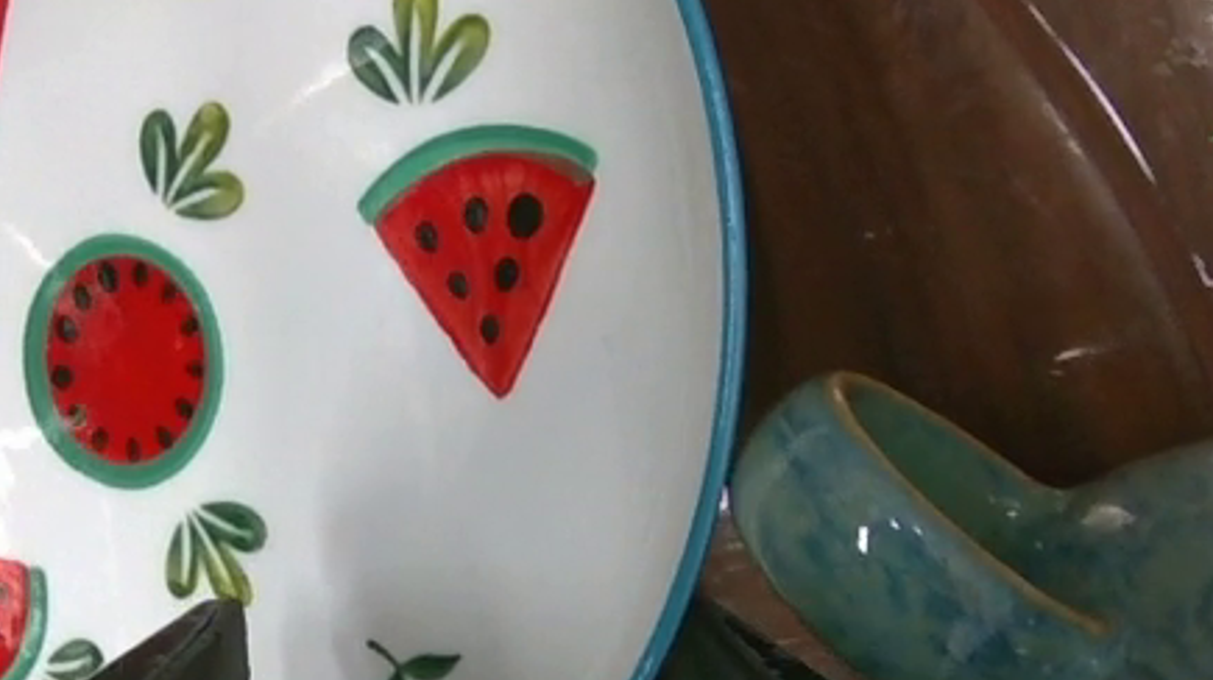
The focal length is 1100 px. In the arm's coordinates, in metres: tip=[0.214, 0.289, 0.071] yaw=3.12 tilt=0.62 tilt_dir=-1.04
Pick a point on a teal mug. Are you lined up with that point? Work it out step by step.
Teal mug: at (1122, 636)
Where the gripper would land, going straight down: (470, 601)
Offset right in the picture ≈ 0.076 m
Offset up in the picture ≈ 0.019 m, after correcting for the viewing angle (in raw pixels, the point is below the landing spot)
Picture right, in the arm's axes = (cos(yaw), sin(yaw)) = (cos(3.12), sin(3.12)) = (-1.000, 0.022)
Picture up, in the arm's axes = (-sin(yaw), cos(yaw)) = (-0.022, -1.000)
Move = offset right × picture right + offset up × picture up = 0.076 × (-1.000, 0.022) + 0.019 × (-0.022, -1.000) = (-0.076, -0.017) m
Goal = tip + move = (0.214, 0.289) + (-0.076, -0.017) = (0.138, 0.272) m
Length of the move = √((-0.076)² + (-0.017)²) = 0.078 m
Lined up (within 0.02 m)? 0.078 ≥ 0.02, so no
